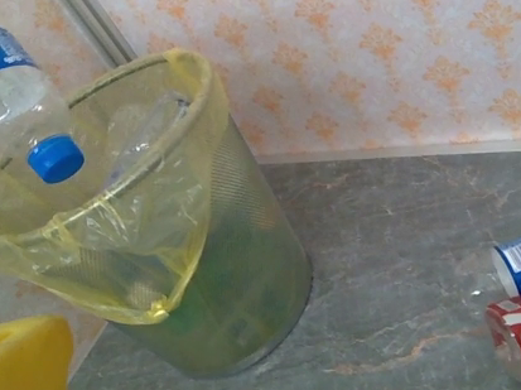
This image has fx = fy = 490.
Would swinging the camera right bring the blue-capped bottle seen at (x=4, y=97) closer to the middle of the image? Format: JSON

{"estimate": "no"}

If someone accidentally deleted half the image and the blue-capped bottle seen at (x=4, y=97) survived, which half went, left or right? Format: JSON

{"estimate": "right"}

